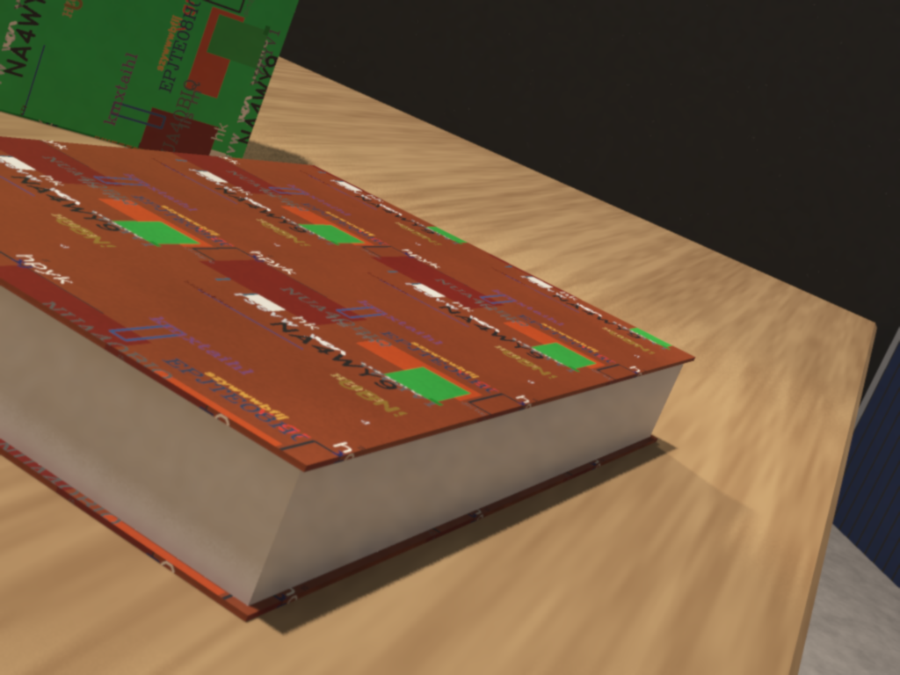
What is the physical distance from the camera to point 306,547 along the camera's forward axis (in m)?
0.184

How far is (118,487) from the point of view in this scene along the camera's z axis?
0.608 ft

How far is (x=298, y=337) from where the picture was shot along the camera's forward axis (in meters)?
0.217

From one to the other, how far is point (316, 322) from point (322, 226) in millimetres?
76

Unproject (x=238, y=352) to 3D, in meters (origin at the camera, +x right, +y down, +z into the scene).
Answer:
(-0.031, 0.002, 0.199)

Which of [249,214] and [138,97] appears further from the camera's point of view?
[138,97]

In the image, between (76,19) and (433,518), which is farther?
(76,19)

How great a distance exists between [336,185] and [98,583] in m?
0.197

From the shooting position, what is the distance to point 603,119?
741 millimetres

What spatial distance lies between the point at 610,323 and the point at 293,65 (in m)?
0.507

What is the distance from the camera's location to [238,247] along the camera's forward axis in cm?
25.6

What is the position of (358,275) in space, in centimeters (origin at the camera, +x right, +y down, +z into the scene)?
(-1.9, -1.3, 27.1)

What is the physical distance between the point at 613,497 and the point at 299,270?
0.081 meters

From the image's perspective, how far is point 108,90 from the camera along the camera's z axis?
1.316 ft

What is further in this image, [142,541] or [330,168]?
[330,168]

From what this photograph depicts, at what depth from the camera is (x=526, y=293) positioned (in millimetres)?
319

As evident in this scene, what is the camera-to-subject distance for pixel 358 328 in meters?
0.235
